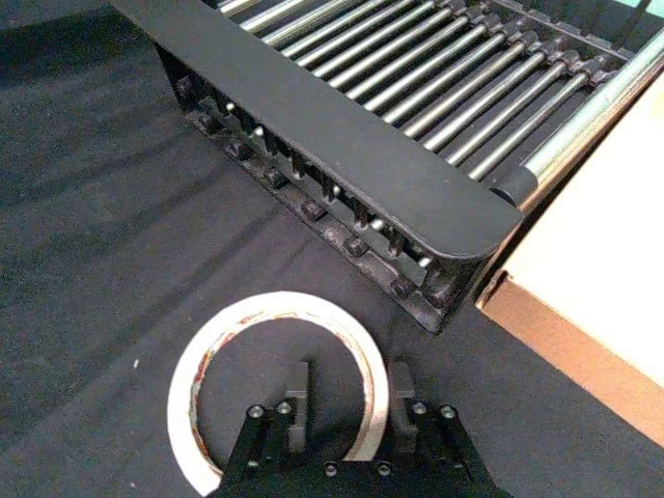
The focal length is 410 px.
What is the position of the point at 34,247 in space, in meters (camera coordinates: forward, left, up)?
(0.222, 0.165, 0.004)

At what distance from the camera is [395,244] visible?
185mm

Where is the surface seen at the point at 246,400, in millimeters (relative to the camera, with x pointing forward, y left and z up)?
(179, 39, -64)

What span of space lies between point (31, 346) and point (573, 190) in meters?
0.27

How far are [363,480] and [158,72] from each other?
308 millimetres

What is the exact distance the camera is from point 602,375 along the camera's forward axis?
0.16m

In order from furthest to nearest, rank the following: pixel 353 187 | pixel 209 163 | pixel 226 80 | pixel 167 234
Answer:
pixel 209 163 > pixel 167 234 > pixel 226 80 > pixel 353 187

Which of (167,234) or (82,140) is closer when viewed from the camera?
(167,234)

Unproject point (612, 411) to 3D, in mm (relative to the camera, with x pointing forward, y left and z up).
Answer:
(173, -119, -67)

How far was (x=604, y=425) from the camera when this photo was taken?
171 millimetres

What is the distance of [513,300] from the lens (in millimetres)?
174

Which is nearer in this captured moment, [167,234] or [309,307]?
[309,307]

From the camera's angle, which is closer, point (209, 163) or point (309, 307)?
point (309, 307)

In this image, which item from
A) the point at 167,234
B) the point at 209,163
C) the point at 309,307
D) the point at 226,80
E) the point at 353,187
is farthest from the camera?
the point at 209,163

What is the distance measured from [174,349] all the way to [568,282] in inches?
7.70

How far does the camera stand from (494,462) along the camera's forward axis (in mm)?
165

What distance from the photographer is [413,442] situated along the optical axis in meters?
0.15

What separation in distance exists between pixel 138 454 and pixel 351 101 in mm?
165

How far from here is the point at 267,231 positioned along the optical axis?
0.23m

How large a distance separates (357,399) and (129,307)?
0.12 m

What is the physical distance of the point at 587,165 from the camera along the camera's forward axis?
0.633 ft

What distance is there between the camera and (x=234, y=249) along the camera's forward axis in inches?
8.67

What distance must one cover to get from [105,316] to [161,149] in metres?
0.12
